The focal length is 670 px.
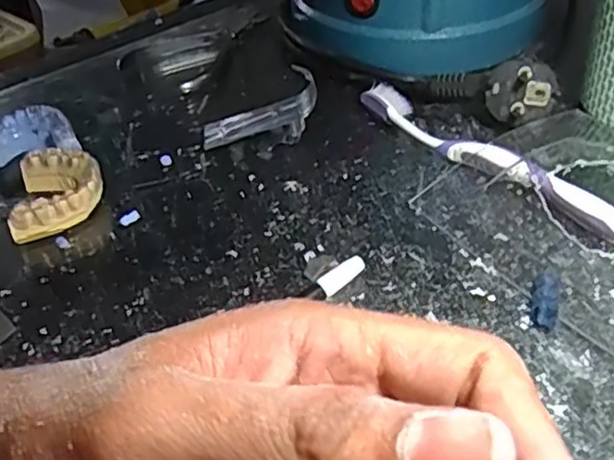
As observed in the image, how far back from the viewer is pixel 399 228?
12.75 inches

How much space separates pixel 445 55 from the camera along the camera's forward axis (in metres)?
0.416

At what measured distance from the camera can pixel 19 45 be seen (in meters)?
0.727

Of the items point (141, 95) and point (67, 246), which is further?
point (141, 95)

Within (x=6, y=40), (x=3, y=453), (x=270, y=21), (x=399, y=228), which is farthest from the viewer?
(x=6, y=40)

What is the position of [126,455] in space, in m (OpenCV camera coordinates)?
(-0.032, 0.040, 0.117)

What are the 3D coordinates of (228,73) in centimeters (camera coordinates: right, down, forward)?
(-5.3, -10.6, 45.5)

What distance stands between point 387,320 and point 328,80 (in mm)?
300

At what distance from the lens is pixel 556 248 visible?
0.979 feet

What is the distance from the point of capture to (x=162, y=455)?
11.6 centimetres

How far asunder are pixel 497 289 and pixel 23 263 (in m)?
0.223

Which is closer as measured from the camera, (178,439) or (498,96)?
(178,439)

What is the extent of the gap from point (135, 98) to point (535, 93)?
247 mm

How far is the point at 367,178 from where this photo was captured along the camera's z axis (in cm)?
35.5

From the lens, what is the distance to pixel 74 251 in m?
0.331

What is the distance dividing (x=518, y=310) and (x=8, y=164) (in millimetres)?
290

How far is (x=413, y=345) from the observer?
0.152 m

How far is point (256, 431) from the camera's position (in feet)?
0.370

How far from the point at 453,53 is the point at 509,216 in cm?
14.4

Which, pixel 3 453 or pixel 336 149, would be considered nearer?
pixel 3 453

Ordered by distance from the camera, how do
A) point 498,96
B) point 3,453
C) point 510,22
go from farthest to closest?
point 510,22 → point 498,96 → point 3,453

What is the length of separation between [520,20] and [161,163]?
238 mm

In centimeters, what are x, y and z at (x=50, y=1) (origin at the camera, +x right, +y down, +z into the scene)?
(-29.8, -26.6, 77.7)
